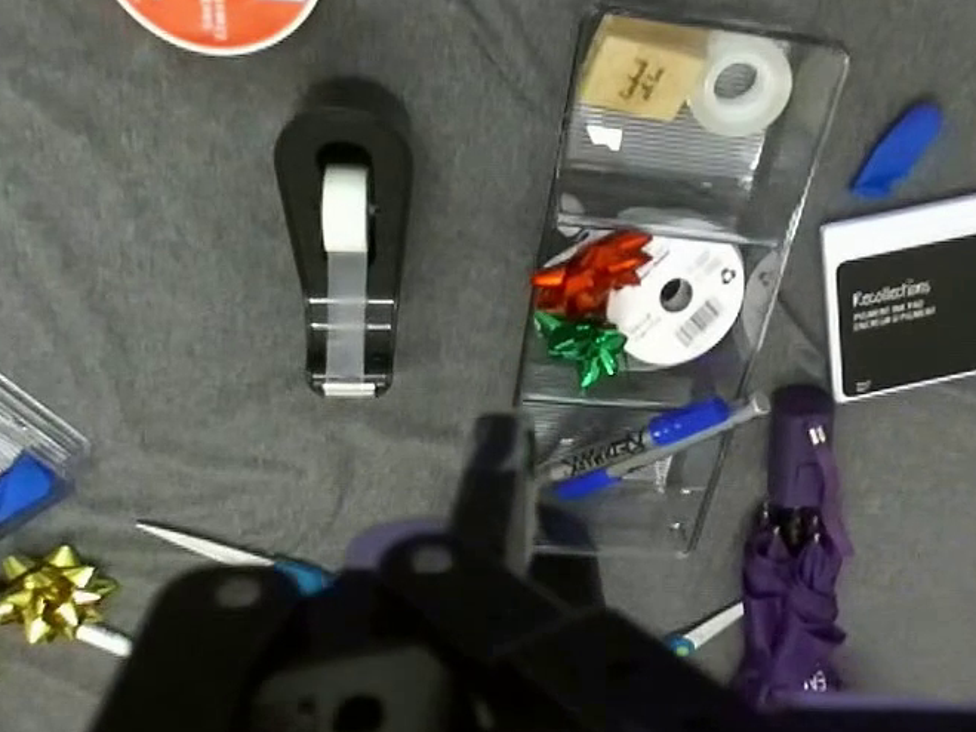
Operator: Using depth, how far is the green bow at pixel (582,347) from the white-faced spool at pixel (720,283)? Measure in m.
Robot: ~0.084 m
Operator: Using depth, how far is the black tape dispenser at pixel (393,217) from the tape roll at pixel (770,91)? Measure in m.
Robot: ~0.199 m
Operator: Using depth, how far is the blue-and-grey marker at pixel (644,445) from the red bow at pixel (594,271)? Measure in m.
Robot: ~0.140 m
Operator: The black tape dispenser: how wide? Measure in m.
Robot: ~0.056 m
Operator: What's the camera's distance to the white-faced spool? Measure in m.
Robot: ~0.597 m
Operator: I'm curious how long the black tape dispenser is. Measure in m.
Robot: ~0.165 m
